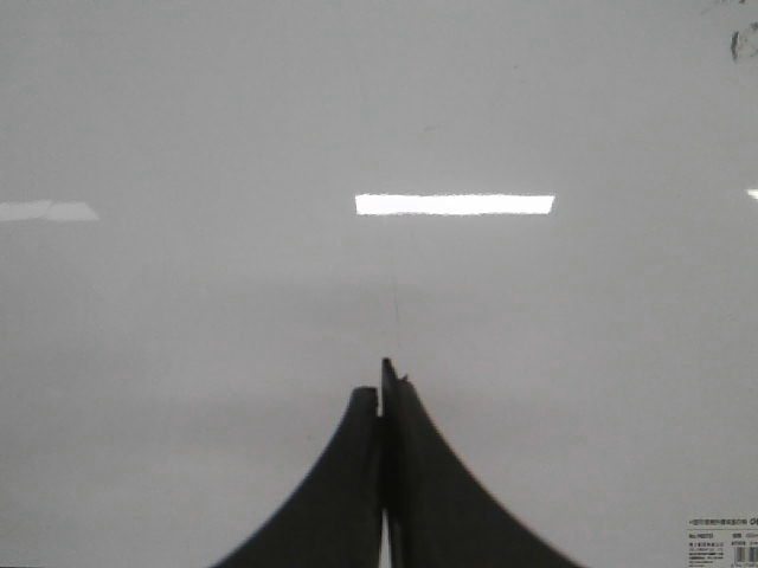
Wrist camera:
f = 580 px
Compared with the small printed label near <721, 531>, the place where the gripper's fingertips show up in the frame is higher.
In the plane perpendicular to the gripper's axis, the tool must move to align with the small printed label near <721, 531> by 18.4 cm to the right and 17.4 cm down.
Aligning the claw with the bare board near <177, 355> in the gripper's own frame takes 11.5 cm to the left and 8.8 cm down.
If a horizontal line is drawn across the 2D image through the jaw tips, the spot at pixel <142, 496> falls below it.
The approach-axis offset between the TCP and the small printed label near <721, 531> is 15.2 cm.
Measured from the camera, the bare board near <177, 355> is 32.7 cm away.
